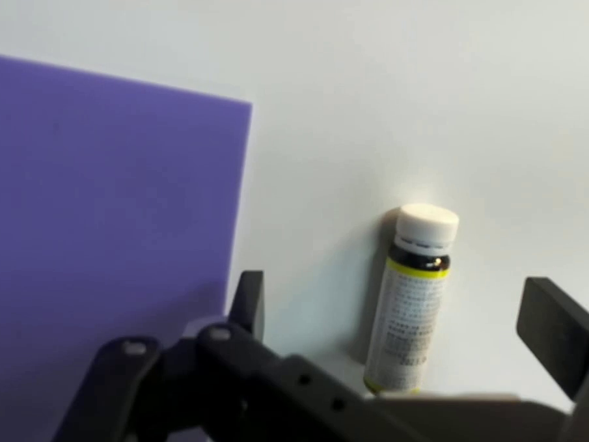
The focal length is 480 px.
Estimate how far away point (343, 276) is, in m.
0.19
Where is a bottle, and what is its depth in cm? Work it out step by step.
Location: (416, 267)
Edge pixels: (379, 293), (440, 306)
Span in the image = √((440 − 379)² + (306 − 293)²) = 62 px
Physical span ≈ 2.4 cm
Depth = focal length × physical span ÷ span in the image = 480 × 2.4 ÷ 62 = 18.6 cm
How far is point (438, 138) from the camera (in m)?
0.18
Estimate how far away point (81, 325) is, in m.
0.17
